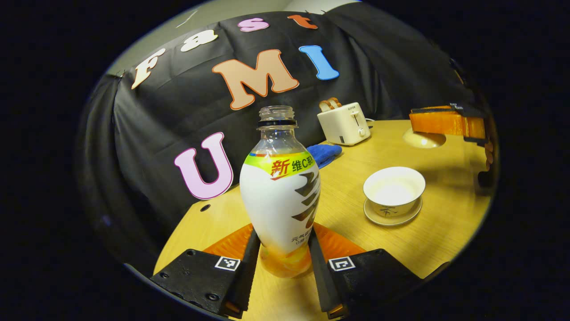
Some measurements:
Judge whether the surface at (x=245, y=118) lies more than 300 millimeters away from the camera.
yes

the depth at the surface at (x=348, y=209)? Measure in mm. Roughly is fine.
approximately 221 millimeters

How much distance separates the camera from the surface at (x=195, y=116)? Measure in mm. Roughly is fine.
approximately 514 millimeters

